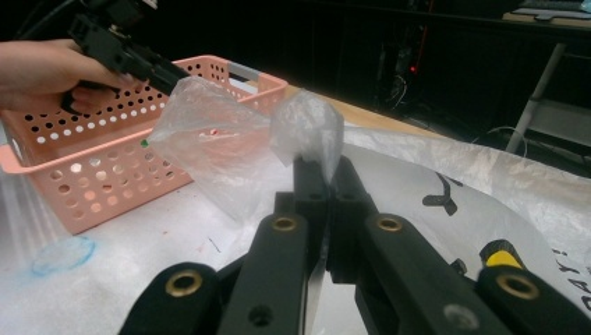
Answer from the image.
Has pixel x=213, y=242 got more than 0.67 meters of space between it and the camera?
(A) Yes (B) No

(B) No

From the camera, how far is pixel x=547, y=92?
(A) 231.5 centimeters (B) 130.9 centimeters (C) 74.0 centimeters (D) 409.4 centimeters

(B) 130.9 centimeters

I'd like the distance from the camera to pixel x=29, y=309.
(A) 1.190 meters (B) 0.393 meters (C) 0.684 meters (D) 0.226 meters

(D) 0.226 meters

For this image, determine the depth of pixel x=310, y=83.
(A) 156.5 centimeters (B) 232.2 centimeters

(A) 156.5 centimeters

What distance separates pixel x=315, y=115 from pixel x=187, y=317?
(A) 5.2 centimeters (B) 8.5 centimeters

(B) 8.5 centimeters

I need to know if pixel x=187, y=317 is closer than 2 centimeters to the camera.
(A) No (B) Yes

(A) No

